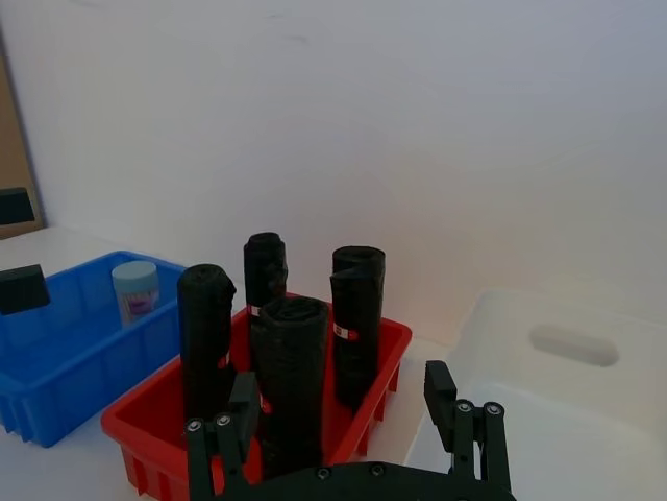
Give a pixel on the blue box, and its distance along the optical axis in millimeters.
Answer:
(57,350), 472 millimeters

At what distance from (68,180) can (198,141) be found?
0.342 meters

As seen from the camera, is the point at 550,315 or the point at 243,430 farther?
the point at 550,315

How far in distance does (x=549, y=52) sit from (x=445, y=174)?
146mm

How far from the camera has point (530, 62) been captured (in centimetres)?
38.2

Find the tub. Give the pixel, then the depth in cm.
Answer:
(134, 292), 47.5 cm

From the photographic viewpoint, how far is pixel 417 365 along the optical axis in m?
0.482

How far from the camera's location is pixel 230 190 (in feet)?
1.953

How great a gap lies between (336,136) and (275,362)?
31.5 centimetres

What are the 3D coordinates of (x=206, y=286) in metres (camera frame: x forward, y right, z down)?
(0.296, -0.090, 0.026)

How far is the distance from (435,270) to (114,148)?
0.553 meters

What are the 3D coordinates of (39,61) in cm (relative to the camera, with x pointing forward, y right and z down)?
(68.3, -49.2, -31.9)

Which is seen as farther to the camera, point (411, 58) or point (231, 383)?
point (411, 58)

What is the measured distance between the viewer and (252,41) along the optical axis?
1.654ft

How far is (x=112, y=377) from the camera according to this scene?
0.392 meters

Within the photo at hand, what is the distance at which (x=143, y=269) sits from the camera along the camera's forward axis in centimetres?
48.8

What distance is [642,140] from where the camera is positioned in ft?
1.190

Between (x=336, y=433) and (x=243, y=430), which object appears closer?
(x=243, y=430)

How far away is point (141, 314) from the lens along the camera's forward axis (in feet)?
1.603
